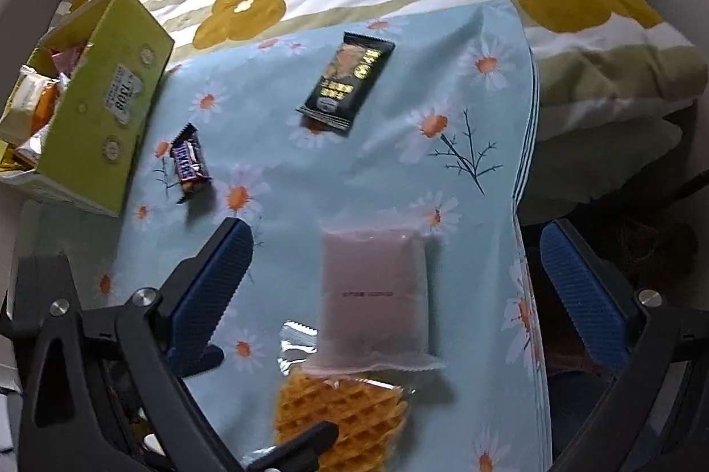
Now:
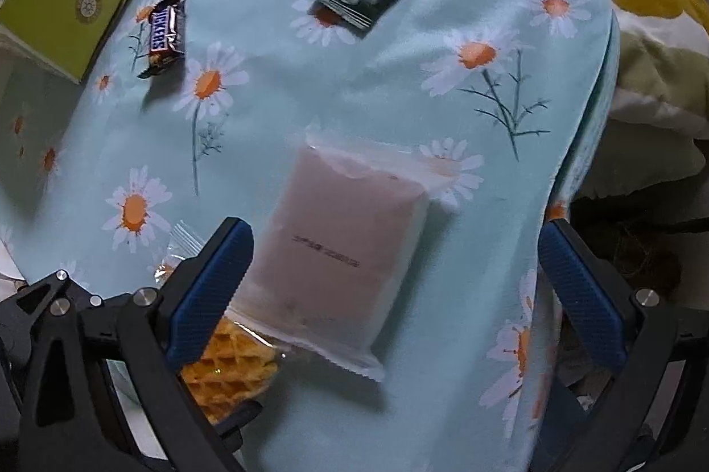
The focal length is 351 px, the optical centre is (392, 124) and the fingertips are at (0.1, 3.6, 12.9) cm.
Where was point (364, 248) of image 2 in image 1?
[392, 282]
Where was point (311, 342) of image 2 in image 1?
[384, 362]
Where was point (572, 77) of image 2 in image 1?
[510, 119]
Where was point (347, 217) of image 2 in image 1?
[371, 264]
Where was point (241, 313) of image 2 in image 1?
[330, 366]
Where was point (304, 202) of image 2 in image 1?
[340, 268]
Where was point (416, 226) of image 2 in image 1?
[419, 257]
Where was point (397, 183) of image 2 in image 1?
[398, 232]
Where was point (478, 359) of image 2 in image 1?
[496, 333]
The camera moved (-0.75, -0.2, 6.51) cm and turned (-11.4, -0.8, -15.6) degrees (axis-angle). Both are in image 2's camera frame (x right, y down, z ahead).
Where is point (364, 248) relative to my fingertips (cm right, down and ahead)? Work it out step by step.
Same point in image 1: (392, 282)
Lens distortion: too large to triangulate
Depth ≈ 13.8 cm
Right of the camera ≈ -1.2 cm
Down from the camera ≈ 5.1 cm
From the fingertips = (right, down, depth) - fingertips = (-1.2, 5.1, 13.8) - (0.1, 3.6, 12.9) = (-1.3, 1.5, 0.9) cm
Is that point where the fingertips would close? maybe
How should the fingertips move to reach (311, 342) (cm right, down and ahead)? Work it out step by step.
Same point in image 1: (384, 362)
Lens distortion: too large to triangulate
Depth ≈ 12.8 cm
Right of the camera ≈ -3.5 cm
Down from the camera ≈ 9.4 cm
From the fingertips = (right, down, depth) - fingertips = (-3.5, 9.4, 12.8) - (0.1, 3.6, 12.9) = (-3.6, 5.8, -0.1) cm
Is that point where the fingertips would close? no
